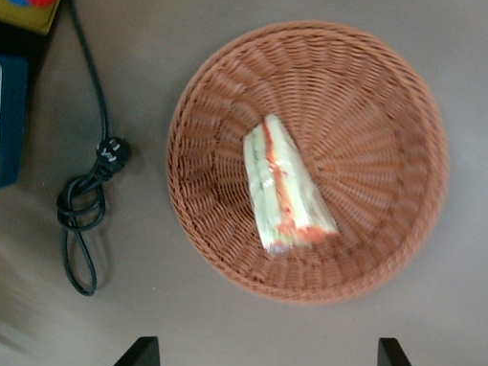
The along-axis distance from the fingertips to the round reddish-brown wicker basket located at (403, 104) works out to nine inches.
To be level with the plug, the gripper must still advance twelve inches.
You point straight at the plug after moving eight inches to the left and three inches up.
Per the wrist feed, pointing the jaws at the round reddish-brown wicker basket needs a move up.
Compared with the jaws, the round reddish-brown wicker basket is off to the right.
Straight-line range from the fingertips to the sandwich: eight inches.
